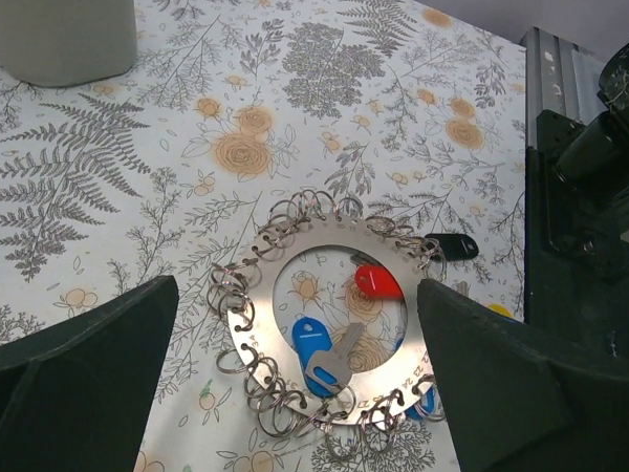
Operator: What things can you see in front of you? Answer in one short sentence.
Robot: I can see a large metal ring with small wire rings around it, several keys with coloured heads, and a cloth printed with plants and flowers.
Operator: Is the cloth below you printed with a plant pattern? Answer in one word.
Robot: Yes
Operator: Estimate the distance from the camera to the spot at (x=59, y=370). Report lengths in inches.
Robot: About 3.0 inches.
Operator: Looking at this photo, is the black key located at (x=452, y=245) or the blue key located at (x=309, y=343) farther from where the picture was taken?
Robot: It's the black key.
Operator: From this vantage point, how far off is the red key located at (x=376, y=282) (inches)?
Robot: The camera is 10.5 inches from the red key located at (x=376, y=282).
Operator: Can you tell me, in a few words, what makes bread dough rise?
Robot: Gas produced by yeast
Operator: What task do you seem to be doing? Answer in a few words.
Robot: Picking up a ring of keys
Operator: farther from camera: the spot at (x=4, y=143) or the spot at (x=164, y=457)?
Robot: The spot at (x=4, y=143) is further.
